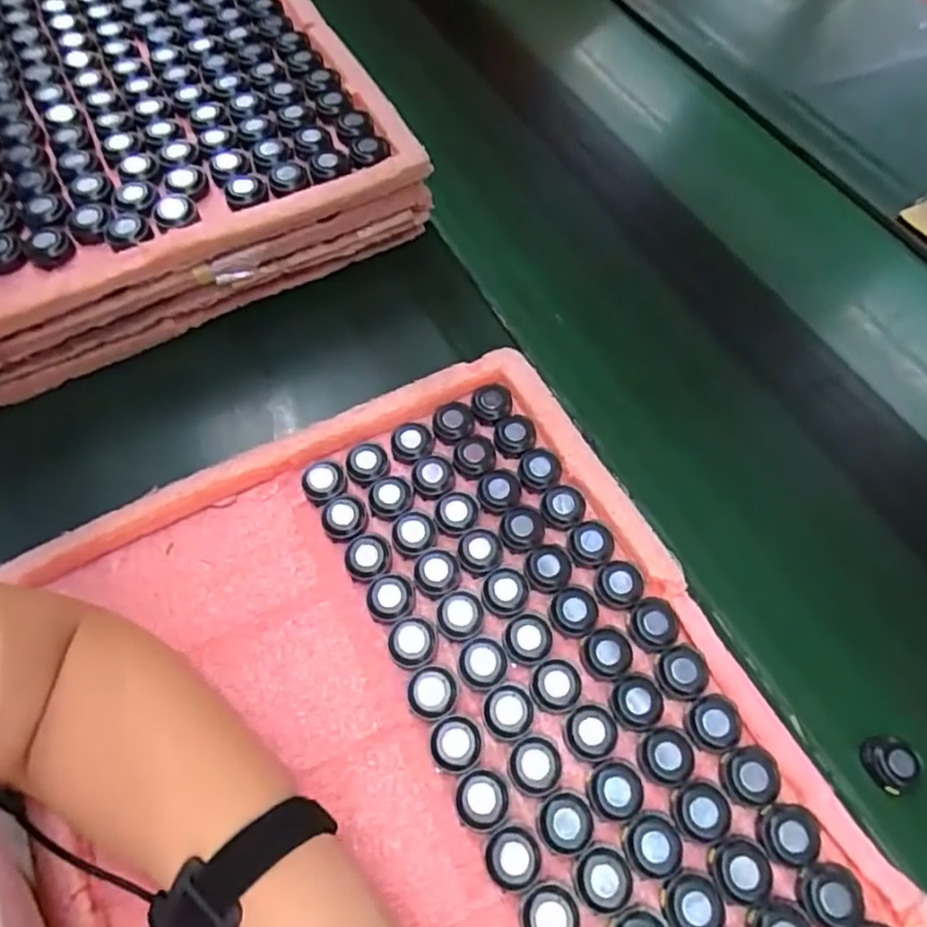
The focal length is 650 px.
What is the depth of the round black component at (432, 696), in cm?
37.0
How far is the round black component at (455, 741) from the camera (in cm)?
35.4
